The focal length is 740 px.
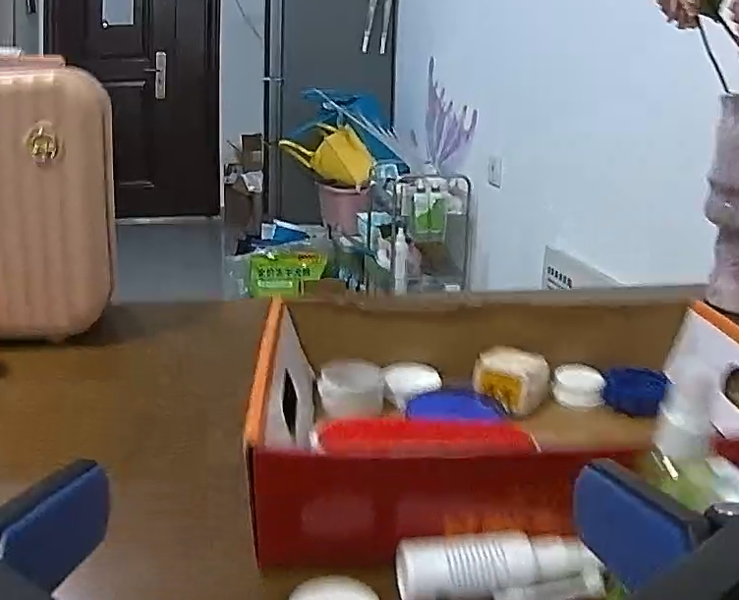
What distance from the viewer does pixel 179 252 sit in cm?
392.6

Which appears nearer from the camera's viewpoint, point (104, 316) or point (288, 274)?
point (104, 316)

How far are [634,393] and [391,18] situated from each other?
2.848m

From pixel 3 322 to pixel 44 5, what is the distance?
4466mm

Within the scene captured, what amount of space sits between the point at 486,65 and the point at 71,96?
1.746 metres

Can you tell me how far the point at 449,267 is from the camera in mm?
2326

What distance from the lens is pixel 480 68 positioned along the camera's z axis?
213.7 centimetres

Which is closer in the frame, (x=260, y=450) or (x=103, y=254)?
(x=260, y=450)

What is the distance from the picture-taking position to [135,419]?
0.476 meters

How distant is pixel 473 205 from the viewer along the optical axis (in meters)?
2.233

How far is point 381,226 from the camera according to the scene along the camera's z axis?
2.415 metres

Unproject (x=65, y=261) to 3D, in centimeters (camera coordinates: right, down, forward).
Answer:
(-25.0, -3.1, 56.8)

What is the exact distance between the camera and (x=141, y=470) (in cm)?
41.2

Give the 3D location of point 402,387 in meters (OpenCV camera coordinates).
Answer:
(0.023, 0.060, 0.507)

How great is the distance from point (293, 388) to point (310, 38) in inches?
110.45

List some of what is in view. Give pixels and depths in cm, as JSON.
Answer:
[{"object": "red cardboard box", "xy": [398, 515], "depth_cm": 32.2}, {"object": "white ribbed bottle", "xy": [477, 569], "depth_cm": 30.2}]

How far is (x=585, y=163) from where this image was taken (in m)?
1.546

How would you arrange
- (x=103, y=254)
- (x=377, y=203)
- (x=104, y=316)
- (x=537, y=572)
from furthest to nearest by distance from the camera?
1. (x=377, y=203)
2. (x=104, y=316)
3. (x=103, y=254)
4. (x=537, y=572)
